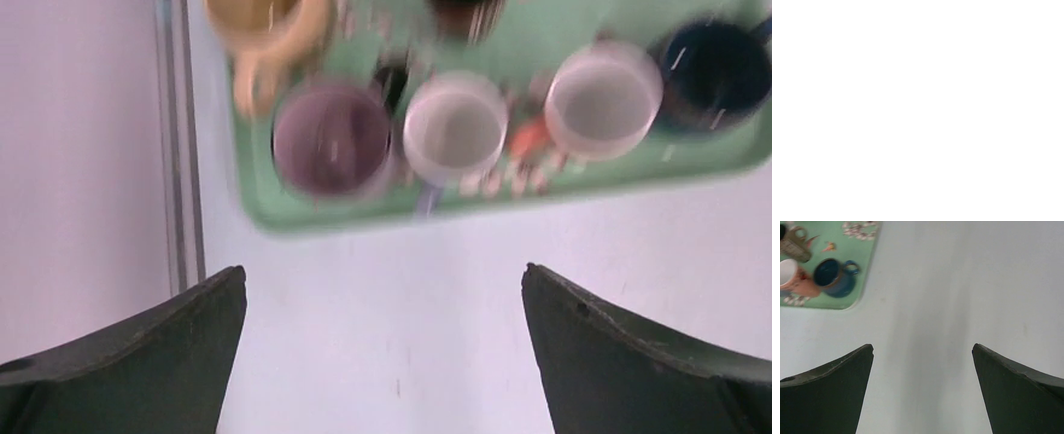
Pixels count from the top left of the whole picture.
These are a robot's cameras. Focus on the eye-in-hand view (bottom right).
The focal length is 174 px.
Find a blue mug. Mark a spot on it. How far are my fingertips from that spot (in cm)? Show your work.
Where the fingertips would meet: at (922, 348), depth ≈ 14.9 cm
Blue mug: at (832, 275), depth ≈ 43.1 cm
Ahead = object depth - fingertip depth = 43.1 - 14.9 = 28.2 cm
Right of the fingertips ≈ -22.8 cm
Down from the fingertips ≈ -15.0 cm
Total distance = √(ahead² + right² + down²) = √(28.2² + (-22.8)² + (-15.0)²) = 39.2 cm
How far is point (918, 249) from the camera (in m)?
0.432
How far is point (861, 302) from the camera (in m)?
0.425
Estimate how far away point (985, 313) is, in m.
0.350
